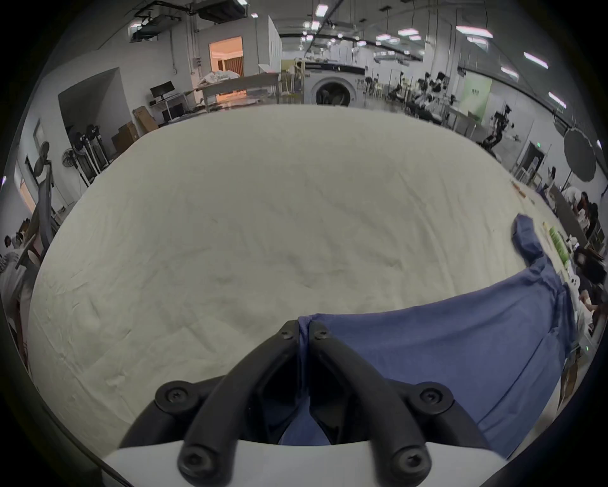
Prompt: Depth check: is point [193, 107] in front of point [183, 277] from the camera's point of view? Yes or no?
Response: No.

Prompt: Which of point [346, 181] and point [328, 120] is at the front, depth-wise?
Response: point [346, 181]

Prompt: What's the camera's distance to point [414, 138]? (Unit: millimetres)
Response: 442

